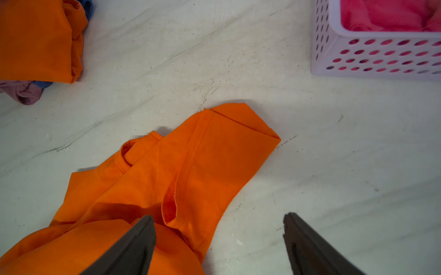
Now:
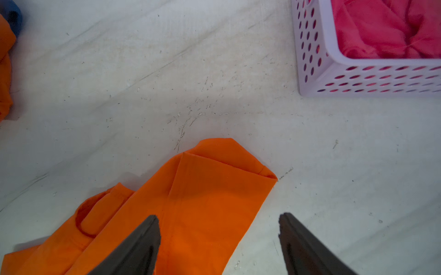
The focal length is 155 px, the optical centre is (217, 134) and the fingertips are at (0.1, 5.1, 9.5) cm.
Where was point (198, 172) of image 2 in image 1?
[214, 126]
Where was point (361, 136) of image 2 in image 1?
[367, 113]
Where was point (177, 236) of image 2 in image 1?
[193, 173]
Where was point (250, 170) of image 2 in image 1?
[258, 130]
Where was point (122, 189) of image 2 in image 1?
[155, 135]
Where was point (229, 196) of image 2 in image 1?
[238, 149]
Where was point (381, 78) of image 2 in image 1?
[386, 55]
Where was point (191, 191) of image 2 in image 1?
[207, 140]
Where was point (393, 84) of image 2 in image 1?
[401, 63]
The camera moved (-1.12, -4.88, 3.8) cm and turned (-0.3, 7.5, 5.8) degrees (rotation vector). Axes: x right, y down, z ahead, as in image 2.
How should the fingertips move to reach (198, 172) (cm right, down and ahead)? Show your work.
Same point in image 1: (214, 126)
Lens distortion: small, but non-square pixels can throw off triangulation
Estimated depth ≈ 17.3 cm
Right of the camera ≈ -2.2 cm
Down from the camera ≈ 4.0 cm
Offset = (right, down, depth) - fingertips = (-2.2, 4.0, 17.3) - (0.1, 5.1, 9.5) = (-2.3, -1.1, 7.8) cm
Would closing now pinch that exact spot? no
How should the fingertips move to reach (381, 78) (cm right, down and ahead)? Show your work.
Same point in image 1: (386, 55)
Lens distortion: small
Corrected for the turn = (386, 55) rotated by (0.3, -7.5, -5.8) degrees = (340, 49)
Shift in x = 340 - 381 = -41 px
Pixels from centre = 340 - 217 = 123 px
Depth = (focal length · move right - pixels from centre · move ahead) / shift = (155 · (-1.12) - 123 · 3.8) / (-41) = (-173.6 - 467.4) / (-41) = -641 / (-41) = 15.6 cm
Right of the camera ≈ 16.6 cm
Down from the camera ≈ -5.3 cm
Offset = (right, down, depth) - fingertips = (16.6, -5.3, 15.6) - (0.1, 5.1, 9.5) = (16.5, -10.4, 6.1) cm
Would closing now pinch that exact spot? no
